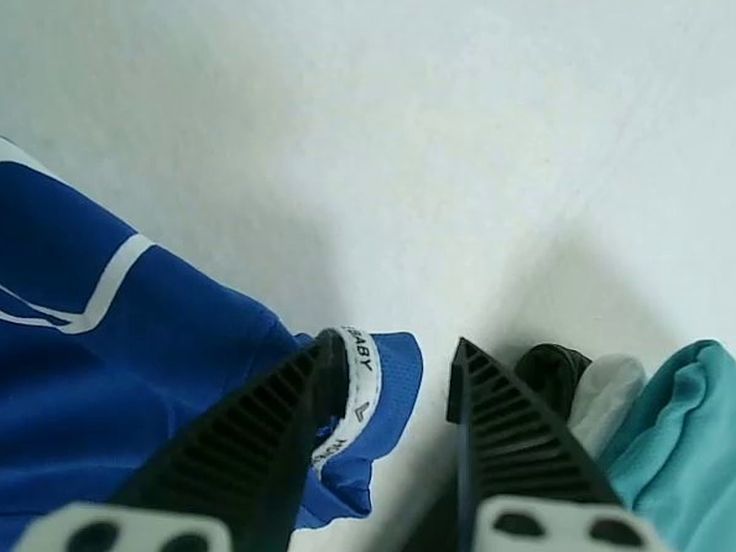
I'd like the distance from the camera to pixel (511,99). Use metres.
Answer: 0.22 metres
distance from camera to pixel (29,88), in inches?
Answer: 7 inches
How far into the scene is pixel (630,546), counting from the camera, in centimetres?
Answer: 7 centimetres
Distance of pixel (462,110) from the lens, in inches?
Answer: 9 inches
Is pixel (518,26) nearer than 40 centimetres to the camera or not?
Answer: yes
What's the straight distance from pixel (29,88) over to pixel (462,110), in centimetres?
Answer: 15 centimetres
